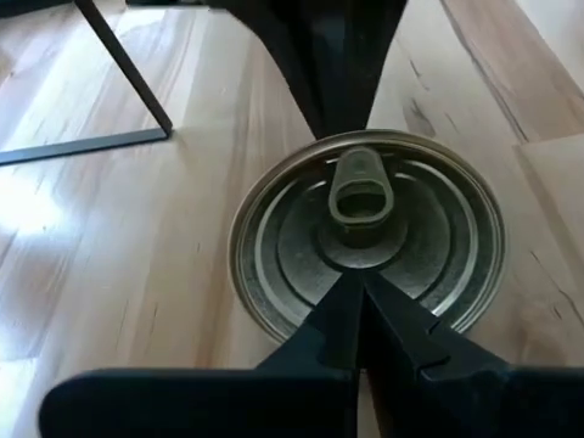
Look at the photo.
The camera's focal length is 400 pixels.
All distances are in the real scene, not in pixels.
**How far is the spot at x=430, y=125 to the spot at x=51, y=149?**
~0.239 meters

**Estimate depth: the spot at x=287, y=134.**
Maybe 0.223 meters.

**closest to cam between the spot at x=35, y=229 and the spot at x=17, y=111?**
The nearer one is the spot at x=35, y=229.

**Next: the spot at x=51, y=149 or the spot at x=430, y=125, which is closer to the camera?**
Closer: the spot at x=430, y=125

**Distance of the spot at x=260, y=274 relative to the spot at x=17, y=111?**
Just about 0.289 meters.

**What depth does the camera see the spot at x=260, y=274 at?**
Estimated at 0.125 meters.

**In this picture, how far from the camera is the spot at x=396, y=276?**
Maybe 0.115 meters.

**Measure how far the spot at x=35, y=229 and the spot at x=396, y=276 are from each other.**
They're about 0.207 meters apart.

